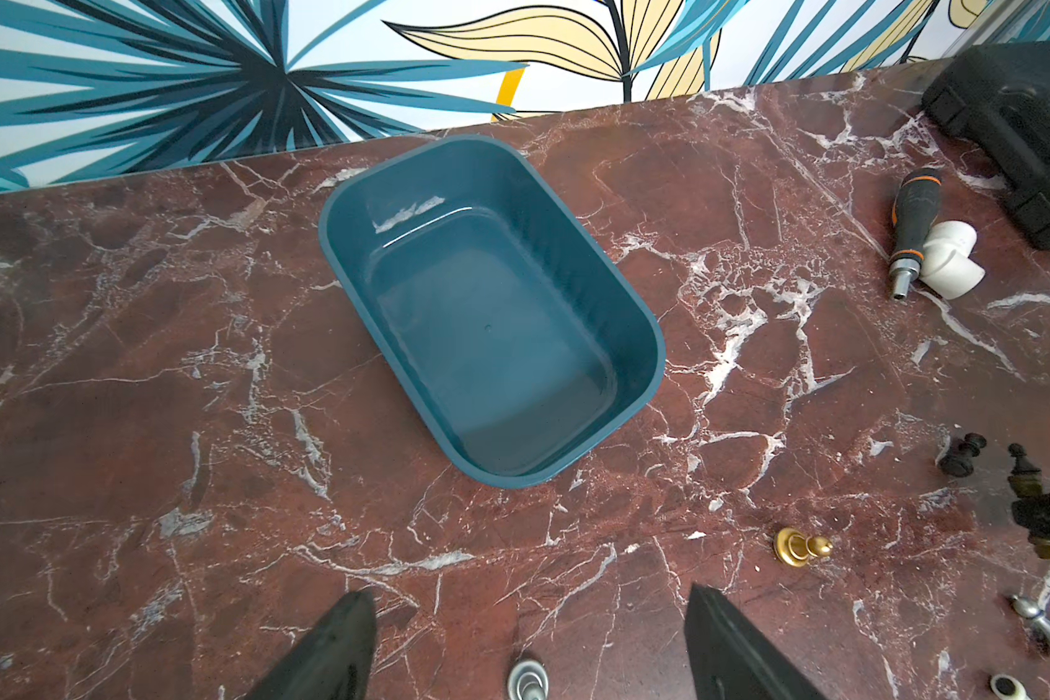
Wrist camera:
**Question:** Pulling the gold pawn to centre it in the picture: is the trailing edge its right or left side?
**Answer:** right

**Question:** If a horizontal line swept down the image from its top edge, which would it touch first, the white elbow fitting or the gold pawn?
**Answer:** the white elbow fitting

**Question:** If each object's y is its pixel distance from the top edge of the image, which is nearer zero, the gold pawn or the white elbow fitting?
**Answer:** the white elbow fitting

